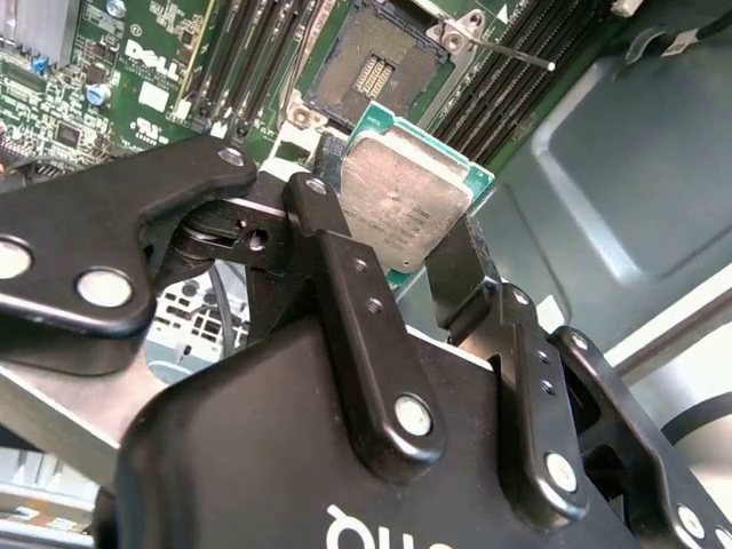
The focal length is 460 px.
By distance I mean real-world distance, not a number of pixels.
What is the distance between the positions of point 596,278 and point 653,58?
10.8 centimetres

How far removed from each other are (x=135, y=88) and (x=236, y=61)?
0.059 m

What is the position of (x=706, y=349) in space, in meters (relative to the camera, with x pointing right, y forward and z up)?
(0.241, 0.315, -0.054)

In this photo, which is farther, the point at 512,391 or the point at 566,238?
the point at 566,238

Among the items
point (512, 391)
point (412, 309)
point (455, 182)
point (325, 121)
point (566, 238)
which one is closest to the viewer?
point (512, 391)

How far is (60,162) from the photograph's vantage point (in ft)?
0.867

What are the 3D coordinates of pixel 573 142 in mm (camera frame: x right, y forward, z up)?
(107, 230, 67)

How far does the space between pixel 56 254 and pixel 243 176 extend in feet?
0.161

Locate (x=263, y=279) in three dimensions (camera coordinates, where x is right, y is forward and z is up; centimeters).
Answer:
(-2.5, 11.5, -0.2)

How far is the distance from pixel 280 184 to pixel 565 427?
8.7 centimetres

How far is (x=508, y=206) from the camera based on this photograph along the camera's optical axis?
25.1 cm

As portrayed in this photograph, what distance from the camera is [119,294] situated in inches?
2.44

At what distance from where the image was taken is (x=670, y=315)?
135 millimetres

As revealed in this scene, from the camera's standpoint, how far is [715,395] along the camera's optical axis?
0.291m

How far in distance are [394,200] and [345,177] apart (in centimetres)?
1.8

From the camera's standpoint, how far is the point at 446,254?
153mm

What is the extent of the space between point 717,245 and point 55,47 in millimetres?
287

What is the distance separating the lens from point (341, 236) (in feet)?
0.317

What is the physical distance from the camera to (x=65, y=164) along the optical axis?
26.5 centimetres

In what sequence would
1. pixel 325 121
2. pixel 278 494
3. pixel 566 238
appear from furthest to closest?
pixel 325 121 → pixel 566 238 → pixel 278 494

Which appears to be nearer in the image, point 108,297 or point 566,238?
point 108,297

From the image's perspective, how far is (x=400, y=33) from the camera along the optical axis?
0.719 ft
